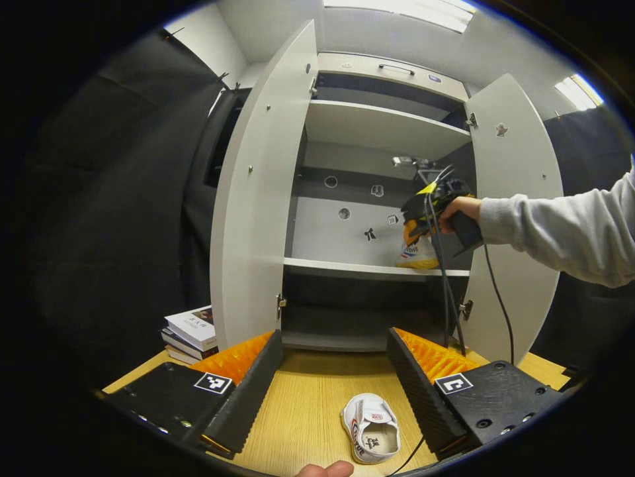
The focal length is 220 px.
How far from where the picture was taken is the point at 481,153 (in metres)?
0.39

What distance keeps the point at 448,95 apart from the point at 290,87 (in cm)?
54.1

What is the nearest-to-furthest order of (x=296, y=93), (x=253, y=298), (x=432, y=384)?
(x=432, y=384) < (x=253, y=298) < (x=296, y=93)

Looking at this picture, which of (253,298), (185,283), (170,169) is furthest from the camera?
(185,283)

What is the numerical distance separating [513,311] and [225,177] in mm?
513

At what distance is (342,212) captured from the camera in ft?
2.31

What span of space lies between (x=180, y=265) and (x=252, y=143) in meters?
0.81

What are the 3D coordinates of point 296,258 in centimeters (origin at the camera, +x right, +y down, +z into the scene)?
(-7.2, 7.6, 72.2)

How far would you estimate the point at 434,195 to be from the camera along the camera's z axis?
1.010ft

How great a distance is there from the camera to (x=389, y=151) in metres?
0.69

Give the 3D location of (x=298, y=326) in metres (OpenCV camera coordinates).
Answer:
(-0.051, 0.241, 0.474)

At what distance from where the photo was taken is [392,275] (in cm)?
64.9

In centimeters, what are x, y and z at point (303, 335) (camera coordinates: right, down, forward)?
(-3.6, 24.7, 43.1)

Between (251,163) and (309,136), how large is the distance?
1.804 feet

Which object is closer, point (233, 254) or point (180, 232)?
point (233, 254)

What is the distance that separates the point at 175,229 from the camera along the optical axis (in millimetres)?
733

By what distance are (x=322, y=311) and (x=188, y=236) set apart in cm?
68.2

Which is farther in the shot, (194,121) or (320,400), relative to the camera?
(194,121)

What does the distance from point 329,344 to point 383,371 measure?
0.645ft

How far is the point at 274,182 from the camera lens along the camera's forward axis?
318 mm

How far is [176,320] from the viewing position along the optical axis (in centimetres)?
41.8

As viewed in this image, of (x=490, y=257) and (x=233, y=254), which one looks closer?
(x=233, y=254)

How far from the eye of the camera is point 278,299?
39.7cm
